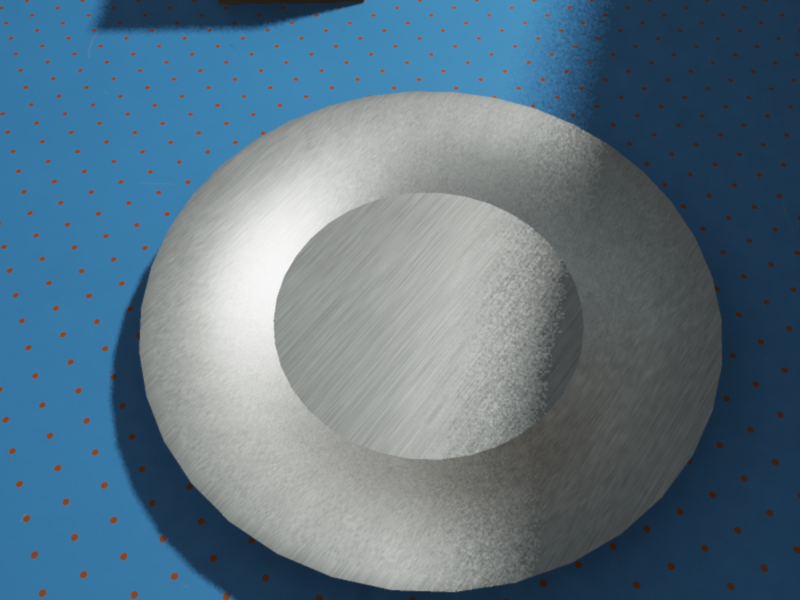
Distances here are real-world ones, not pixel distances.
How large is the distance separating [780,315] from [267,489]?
0.509 ft

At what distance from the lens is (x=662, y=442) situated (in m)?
0.191

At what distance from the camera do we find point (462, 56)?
0.288 m

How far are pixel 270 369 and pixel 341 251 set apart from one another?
0.147 feet

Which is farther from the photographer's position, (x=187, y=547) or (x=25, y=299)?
(x=25, y=299)

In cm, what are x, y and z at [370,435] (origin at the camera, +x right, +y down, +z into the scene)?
(-0.8, 3.6, 20.4)

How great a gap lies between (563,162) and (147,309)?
13.4cm

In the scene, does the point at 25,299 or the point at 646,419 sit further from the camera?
the point at 25,299

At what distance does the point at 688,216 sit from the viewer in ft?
0.806

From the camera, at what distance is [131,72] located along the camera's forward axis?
286mm

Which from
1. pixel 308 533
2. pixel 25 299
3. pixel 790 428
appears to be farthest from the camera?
pixel 25 299

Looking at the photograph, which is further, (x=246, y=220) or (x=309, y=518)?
(x=246, y=220)

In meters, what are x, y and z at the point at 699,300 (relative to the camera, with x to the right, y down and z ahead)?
(0.083, 0.000, 0.212)

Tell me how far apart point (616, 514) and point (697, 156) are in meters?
0.136

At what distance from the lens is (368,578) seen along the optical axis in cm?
17.4

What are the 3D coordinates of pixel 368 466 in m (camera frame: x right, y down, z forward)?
(-0.008, 0.043, 0.196)

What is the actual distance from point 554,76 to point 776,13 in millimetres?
96

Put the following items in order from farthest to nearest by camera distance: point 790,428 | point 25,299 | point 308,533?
1. point 25,299
2. point 790,428
3. point 308,533

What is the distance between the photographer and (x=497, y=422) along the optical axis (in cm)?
20.5

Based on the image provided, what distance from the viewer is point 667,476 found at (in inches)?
7.30

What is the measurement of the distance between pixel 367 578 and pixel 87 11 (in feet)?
0.822

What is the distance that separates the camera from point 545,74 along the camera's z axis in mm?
282

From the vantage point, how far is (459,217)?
9.53 inches
